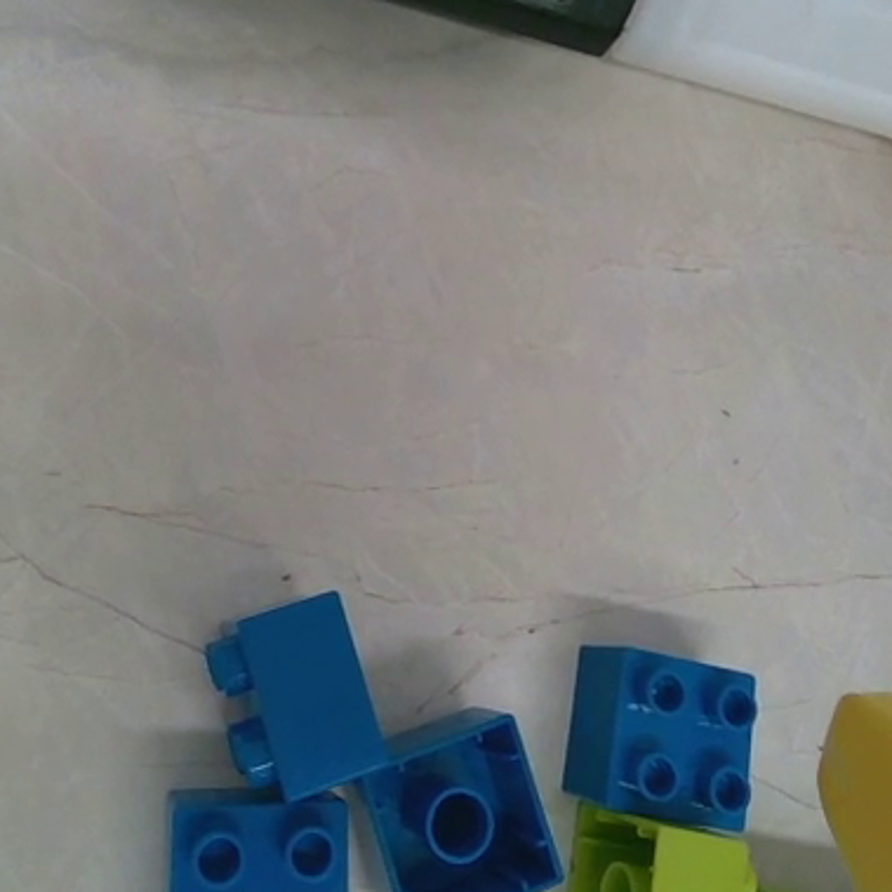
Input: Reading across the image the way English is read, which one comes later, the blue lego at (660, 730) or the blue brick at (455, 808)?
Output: the blue lego
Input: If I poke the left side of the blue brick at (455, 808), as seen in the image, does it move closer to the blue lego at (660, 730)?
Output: yes
